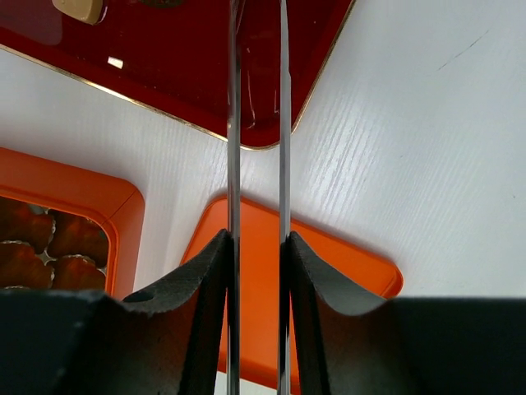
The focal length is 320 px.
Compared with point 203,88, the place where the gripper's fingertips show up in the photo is lower.
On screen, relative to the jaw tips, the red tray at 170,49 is higher.
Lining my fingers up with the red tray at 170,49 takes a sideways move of 6.0 centimeters to the left.
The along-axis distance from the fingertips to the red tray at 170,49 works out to 13.0 centimeters.
